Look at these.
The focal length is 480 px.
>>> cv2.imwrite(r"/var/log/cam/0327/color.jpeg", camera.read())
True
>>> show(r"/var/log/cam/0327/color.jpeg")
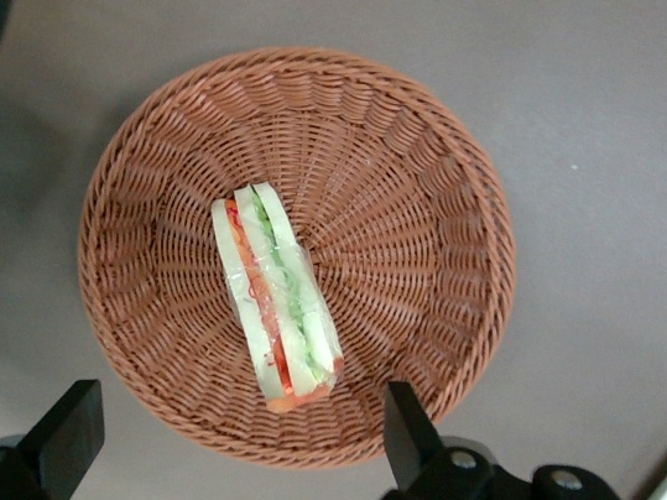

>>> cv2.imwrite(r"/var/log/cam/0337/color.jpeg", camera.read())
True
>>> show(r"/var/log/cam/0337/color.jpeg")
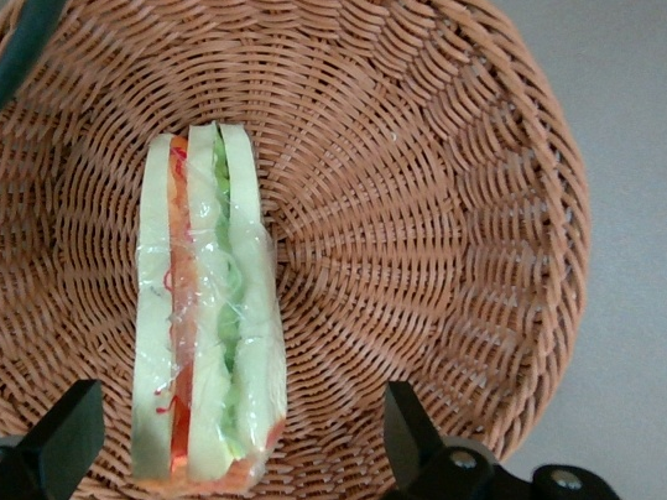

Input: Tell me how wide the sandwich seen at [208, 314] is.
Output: Somewhere near 5.1 centimetres.
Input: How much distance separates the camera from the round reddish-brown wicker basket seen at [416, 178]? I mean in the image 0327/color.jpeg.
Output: It's 34.4 centimetres away.
